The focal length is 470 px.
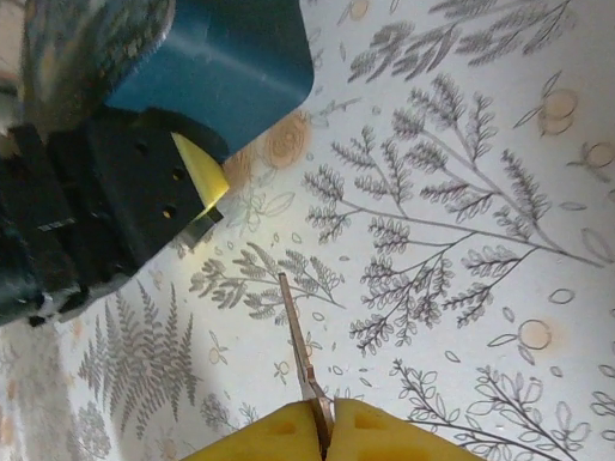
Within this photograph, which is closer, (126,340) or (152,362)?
(152,362)

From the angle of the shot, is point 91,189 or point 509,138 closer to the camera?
point 509,138

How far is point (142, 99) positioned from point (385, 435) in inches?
6.36

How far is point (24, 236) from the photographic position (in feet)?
0.482

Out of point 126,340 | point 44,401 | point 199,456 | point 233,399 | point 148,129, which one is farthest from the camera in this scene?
point 44,401

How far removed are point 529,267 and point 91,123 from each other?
0.539 ft

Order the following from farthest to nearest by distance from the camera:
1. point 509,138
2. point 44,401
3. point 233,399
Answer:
point 44,401, point 233,399, point 509,138

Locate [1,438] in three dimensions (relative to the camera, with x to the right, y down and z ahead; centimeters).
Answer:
(-30.9, 21.0, 46.3)

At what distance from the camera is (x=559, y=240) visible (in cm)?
13.6

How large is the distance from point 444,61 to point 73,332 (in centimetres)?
33.9

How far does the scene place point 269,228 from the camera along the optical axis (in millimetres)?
224

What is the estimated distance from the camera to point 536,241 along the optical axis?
0.459ft

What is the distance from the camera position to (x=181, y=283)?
0.890 feet

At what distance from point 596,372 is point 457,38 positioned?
119 mm

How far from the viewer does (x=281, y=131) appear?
0.745ft

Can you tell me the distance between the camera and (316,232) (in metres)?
0.203

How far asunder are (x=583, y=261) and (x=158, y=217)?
5.89 inches

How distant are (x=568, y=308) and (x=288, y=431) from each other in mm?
96

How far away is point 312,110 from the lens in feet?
0.703

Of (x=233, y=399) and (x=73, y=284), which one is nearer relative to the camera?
(x=73, y=284)

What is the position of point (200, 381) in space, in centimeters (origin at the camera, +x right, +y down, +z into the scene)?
(-5.7, 8.1, 24.7)

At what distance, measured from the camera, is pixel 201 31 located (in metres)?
0.167

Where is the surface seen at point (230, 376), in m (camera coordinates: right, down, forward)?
(-0.039, 0.073, 0.231)
